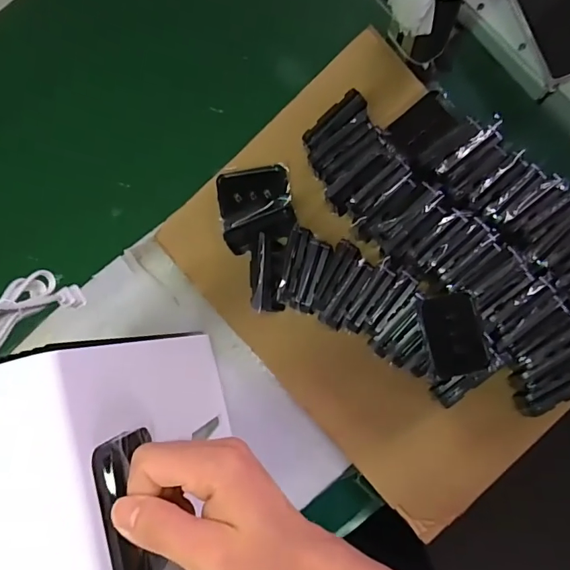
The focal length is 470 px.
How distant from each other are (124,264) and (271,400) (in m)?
0.254

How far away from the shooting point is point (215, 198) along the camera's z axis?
57.5cm

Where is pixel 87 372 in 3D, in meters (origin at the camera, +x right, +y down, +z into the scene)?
(-0.118, 0.052, 0.281)

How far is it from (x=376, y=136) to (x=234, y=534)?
435 millimetres

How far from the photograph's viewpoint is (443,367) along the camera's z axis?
1.637 ft

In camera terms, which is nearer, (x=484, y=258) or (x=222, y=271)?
(x=484, y=258)

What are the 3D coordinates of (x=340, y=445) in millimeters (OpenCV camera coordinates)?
(67, 195, 569)

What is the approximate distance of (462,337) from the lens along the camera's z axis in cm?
49.9

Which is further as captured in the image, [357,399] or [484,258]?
[357,399]

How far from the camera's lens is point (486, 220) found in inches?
19.92

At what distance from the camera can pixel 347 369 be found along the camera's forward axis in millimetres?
578

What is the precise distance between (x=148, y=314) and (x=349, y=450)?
0.302 m

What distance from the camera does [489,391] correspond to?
1.774 ft

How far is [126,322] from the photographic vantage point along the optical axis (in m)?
0.598

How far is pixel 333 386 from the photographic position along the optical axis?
0.576 metres

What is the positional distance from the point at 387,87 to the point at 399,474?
46.6cm

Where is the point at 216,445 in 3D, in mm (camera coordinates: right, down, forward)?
(-39, 92, 269)

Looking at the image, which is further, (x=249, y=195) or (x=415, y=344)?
(x=249, y=195)

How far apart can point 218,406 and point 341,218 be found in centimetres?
27.2

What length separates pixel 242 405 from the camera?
1.868 feet

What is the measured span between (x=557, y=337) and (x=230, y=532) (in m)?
0.404
